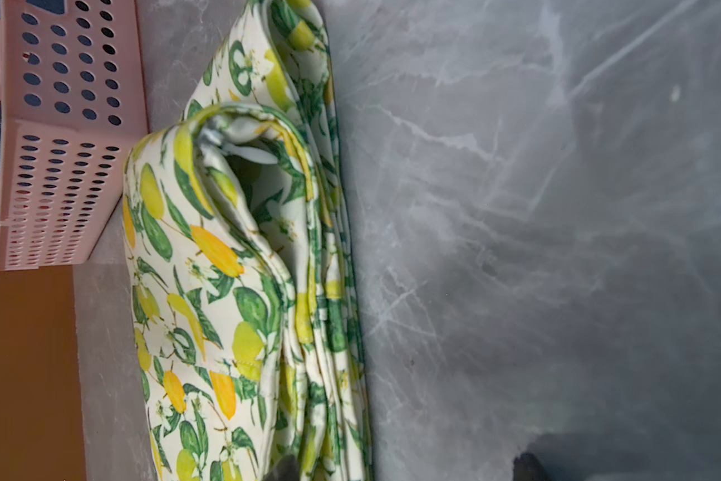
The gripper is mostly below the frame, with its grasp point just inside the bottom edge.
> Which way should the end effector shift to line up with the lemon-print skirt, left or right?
left
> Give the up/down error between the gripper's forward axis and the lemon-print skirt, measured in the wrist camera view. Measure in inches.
up: 1.6
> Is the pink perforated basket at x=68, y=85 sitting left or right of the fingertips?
left
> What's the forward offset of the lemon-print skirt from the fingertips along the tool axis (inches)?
2.3
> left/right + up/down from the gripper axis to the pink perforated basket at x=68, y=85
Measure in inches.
left: 9.4 and up: 2.8
